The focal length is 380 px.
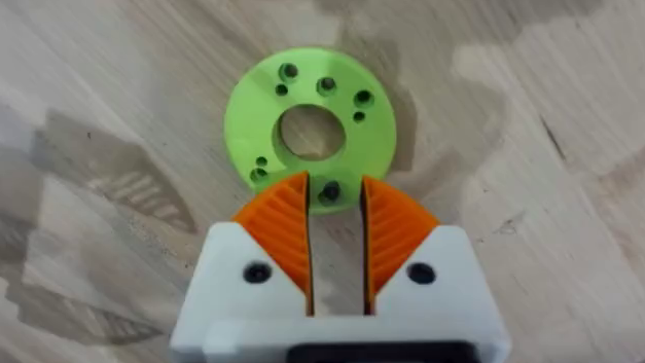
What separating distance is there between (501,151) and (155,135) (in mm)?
195

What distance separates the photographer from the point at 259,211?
0.150 meters

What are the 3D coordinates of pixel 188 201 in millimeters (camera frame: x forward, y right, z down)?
(235, -83, 12)

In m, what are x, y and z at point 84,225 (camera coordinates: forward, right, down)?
(0.250, -0.156, 0.029)

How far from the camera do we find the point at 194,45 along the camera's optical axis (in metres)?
0.195

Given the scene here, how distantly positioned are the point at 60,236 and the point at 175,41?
16.0 cm

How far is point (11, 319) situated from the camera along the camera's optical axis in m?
0.294

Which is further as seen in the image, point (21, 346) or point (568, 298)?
point (21, 346)

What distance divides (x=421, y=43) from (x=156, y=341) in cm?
28.1

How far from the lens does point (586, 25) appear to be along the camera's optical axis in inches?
6.88

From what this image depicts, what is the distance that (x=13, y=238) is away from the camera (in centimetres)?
25.9

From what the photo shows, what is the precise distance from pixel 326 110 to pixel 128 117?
4.46 inches

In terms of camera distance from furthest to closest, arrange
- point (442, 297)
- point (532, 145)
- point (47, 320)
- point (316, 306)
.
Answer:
point (47, 320)
point (316, 306)
point (532, 145)
point (442, 297)

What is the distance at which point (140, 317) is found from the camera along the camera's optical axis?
282mm

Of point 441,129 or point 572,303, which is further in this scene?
point 572,303

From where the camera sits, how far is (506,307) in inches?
9.86

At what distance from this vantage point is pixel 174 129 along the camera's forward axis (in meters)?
0.215
